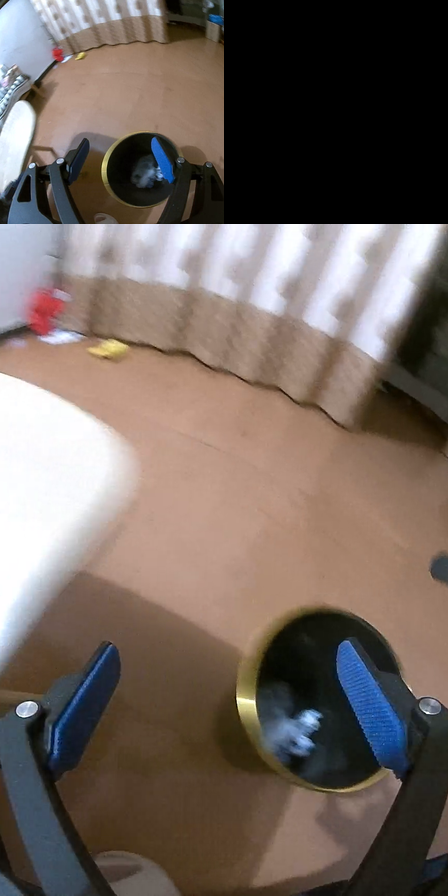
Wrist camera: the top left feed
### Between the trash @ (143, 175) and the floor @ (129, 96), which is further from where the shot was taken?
It would be the floor.

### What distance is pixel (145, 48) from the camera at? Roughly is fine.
The depth is 104 cm.

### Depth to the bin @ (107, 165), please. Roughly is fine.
Somewhere near 29 cm.

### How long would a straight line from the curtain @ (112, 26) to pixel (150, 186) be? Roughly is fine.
Looks like 164 cm.

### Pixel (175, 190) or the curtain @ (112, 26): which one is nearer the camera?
Pixel (175, 190) is in front.

